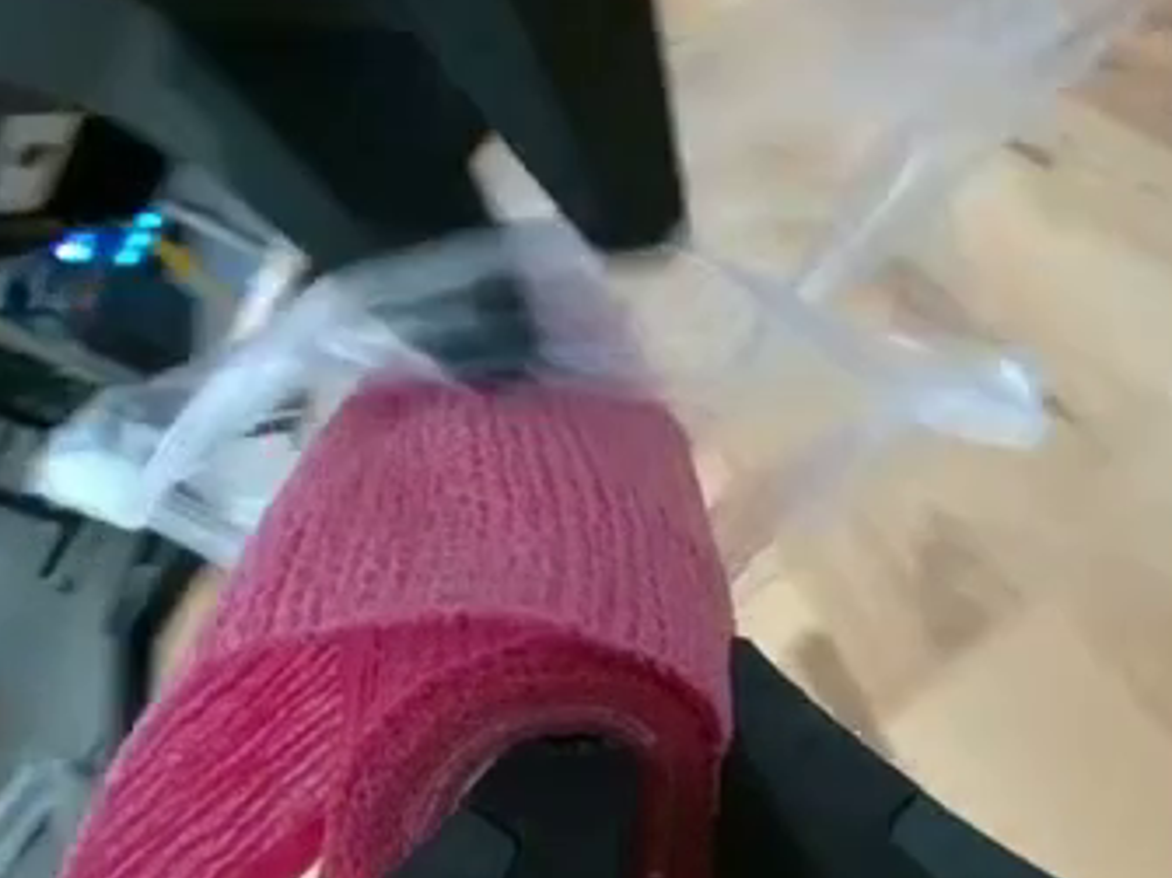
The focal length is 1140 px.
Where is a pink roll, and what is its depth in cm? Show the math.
Position in the image: (477, 599)
Edge pixels: (202, 638), (731, 720)
Size in the image = sqrt((731 - 202)**2 + (720 - 638)**2) = 535 px
Physical size ~ 4.5 cm
Depth = focal length * physical size / size in the image = 1140 * 4.5 / 535 = 9.6 cm
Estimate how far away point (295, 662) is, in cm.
9.1
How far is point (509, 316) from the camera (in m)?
0.123
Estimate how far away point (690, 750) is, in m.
0.087
